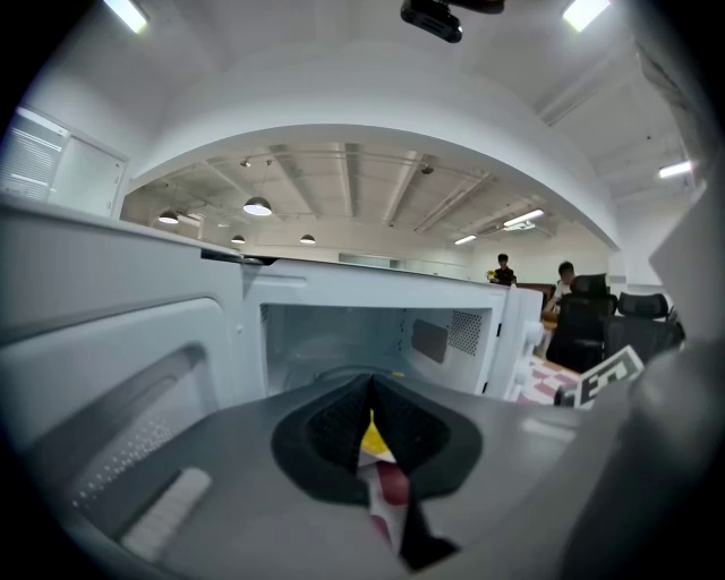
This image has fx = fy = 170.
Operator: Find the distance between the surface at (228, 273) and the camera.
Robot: Roughly 73 mm from the viewpoint.
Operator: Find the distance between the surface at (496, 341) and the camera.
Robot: Roughly 226 mm from the viewpoint.
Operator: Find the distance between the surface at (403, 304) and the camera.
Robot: Roughly 151 mm from the viewpoint.
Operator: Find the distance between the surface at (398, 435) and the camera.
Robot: Roughly 77 mm from the viewpoint.
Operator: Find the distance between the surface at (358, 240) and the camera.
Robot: Roughly 4971 mm from the viewpoint.
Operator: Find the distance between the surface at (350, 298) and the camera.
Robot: Roughly 132 mm from the viewpoint.
